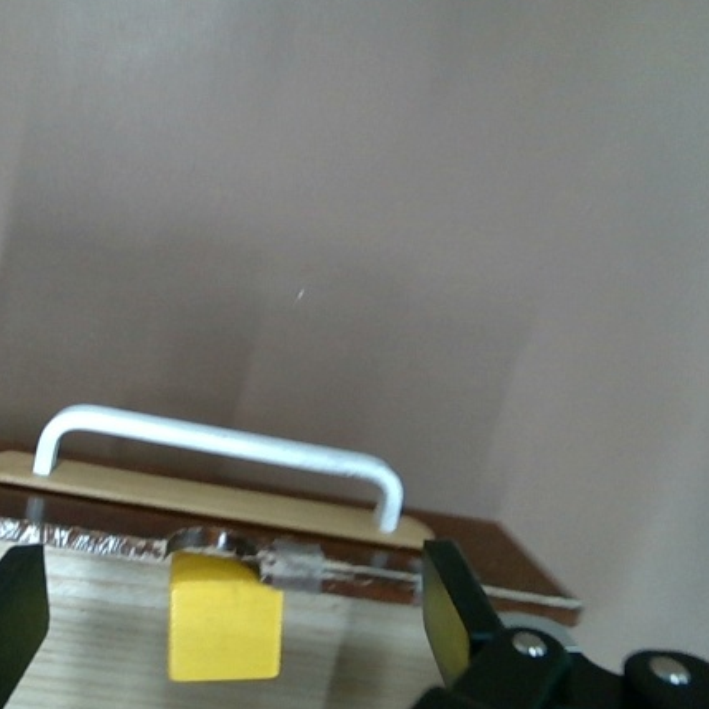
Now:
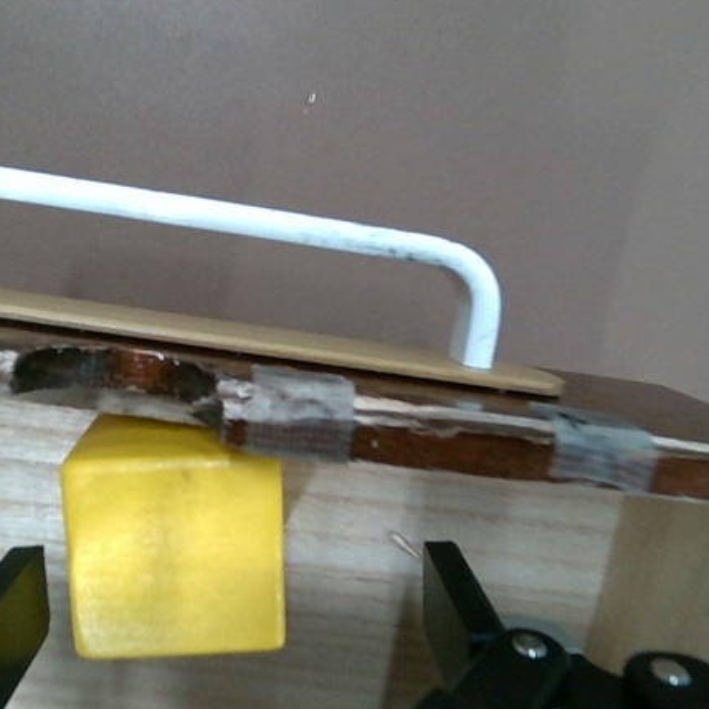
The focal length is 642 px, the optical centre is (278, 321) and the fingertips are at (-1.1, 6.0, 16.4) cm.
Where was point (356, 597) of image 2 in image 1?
[313, 642]
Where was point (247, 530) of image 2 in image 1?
[263, 614]
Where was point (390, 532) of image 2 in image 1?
[334, 606]
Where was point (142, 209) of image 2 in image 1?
[216, 444]
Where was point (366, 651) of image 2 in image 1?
[316, 674]
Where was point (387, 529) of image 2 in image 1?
[333, 600]
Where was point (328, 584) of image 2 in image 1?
[297, 634]
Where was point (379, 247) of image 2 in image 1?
[339, 470]
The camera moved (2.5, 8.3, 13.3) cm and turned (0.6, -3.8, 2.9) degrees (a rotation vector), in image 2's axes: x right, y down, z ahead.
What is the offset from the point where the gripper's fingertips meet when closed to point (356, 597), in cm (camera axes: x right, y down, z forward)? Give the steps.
Same point in image 1: (313, 642)
Lens distortion: small
Corrected for the turn = (313, 642) rotated by (-0.6, 3.8, -2.9) degrees = (373, 649)
Parallax in y = 649 - 597 = 52 px
Pixels from centre = 649 - 321 = 328 px
Depth = (focal length * move down - pixels from centre * move ahead) / parallax = (642 * 8.3 - 328 * 13.3) / 52 = (5328.6 - 4362.4) / 52 = 966.2 / 52 = 18.6 cm
Right of the camera = (x - centre x) * depth / focal length = (356 - 278) * 18.6 / 642 = 2.3 cm
Down from the camera = (y - centre y) * depth / focal length = (597 - 321) * 18.6 / 642 = 8.0 cm
Offset = (right, down, depth) - fingertips = (2.3, 8.0, 18.6) - (-1.1, 6.0, 16.4) = (3.4, 2.0, 2.2) cm
Between the fingers? no
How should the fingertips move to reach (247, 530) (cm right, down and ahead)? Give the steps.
Same point in image 1: (263, 614)
Lens distortion: small
Corrected for the turn = (263, 614) rotated by (-0.6, 3.8, -2.9) degrees = (321, 622)
Parallax in y = 622 - 530 = 92 px
Pixels from centre = 622 - 321 = 301 px
Depth = (focal length * move down - pixels from centre * move ahead) / parallax = (642 * 8.3 - 301 * 13.3) / 92 = (5328.6 - 4003.3) / 92 = 1325.3 / 92 = 14.4 cm
Right of the camera = (x - centre x) * depth / focal length = (247 - 278) * 14.4 / 642 = -0.7 cm
Down from the camera = (y - centre y) * depth / focal length = (530 - 321) * 14.4 / 642 = 4.7 cm
Offset = (right, down, depth) - fingertips = (-0.7, 4.7, 14.4) - (-1.1, 6.0, 16.4) = (0.4, -1.3, -2.0) cm
Between the fingers? maybe
